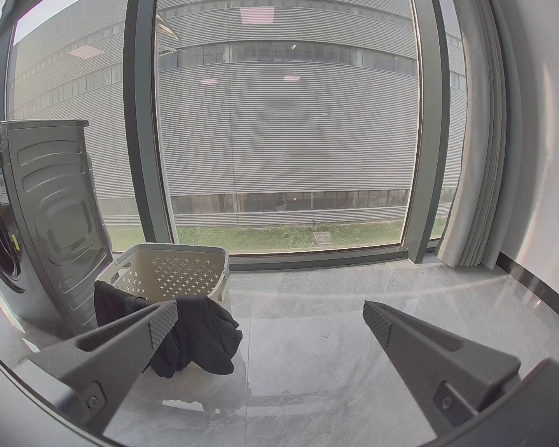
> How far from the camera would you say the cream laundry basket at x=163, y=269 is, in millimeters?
About 692 mm.
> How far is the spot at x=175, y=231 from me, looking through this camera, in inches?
42.0 in from the camera.
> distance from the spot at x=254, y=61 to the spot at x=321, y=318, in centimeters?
About 118.4 cm.
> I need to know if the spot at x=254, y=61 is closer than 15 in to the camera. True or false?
false
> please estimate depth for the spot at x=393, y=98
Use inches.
Estimated at 34.6 in.
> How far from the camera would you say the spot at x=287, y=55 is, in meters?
Roughly 0.755 m from the viewpoint.
